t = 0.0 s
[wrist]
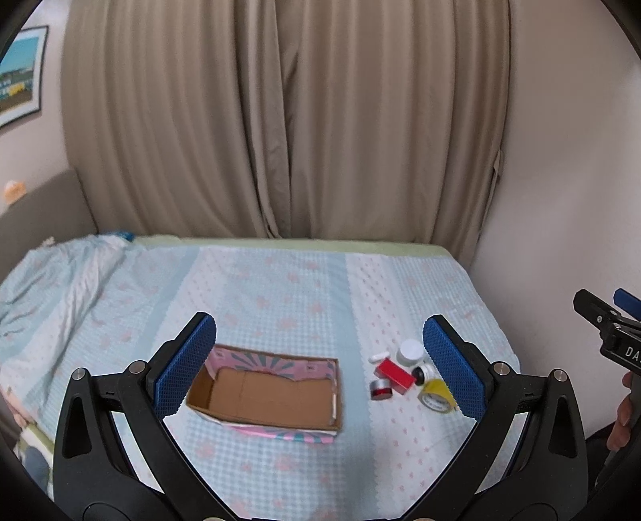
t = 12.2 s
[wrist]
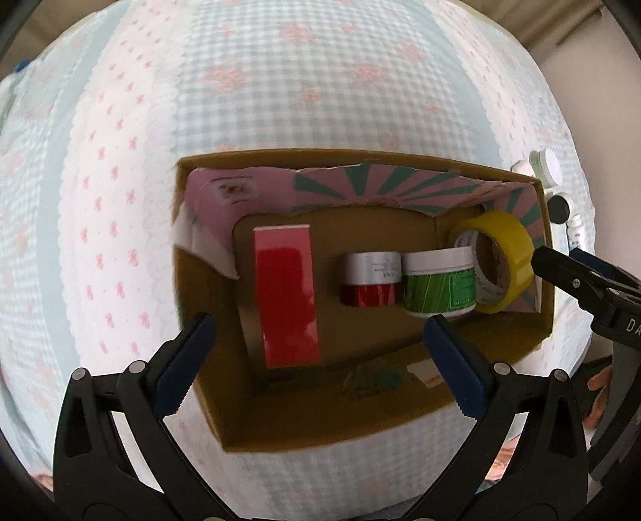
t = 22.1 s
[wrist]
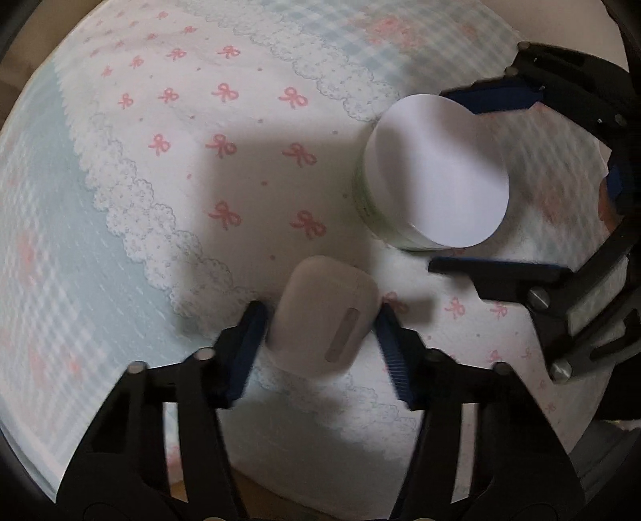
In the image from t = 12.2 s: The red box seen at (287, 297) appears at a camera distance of 0.163 m.
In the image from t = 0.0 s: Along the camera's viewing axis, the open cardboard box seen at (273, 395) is 0.487 m out.
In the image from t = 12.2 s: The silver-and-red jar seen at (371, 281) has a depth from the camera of 0.176 m.
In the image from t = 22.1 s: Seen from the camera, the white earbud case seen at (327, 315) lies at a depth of 0.097 m.
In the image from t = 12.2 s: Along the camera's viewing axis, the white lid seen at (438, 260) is 0.173 m out.
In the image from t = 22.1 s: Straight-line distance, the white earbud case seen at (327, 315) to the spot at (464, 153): 0.086 m.
